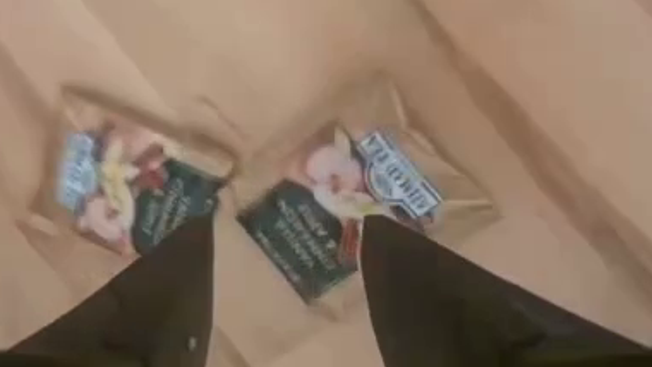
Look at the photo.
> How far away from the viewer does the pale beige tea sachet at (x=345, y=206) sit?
8.0 inches
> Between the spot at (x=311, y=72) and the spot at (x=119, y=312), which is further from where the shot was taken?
The spot at (x=311, y=72)
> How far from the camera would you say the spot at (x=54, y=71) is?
8.2 inches
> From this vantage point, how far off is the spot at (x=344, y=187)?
8.0 inches
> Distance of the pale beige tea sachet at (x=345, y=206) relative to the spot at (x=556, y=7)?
3.7 inches
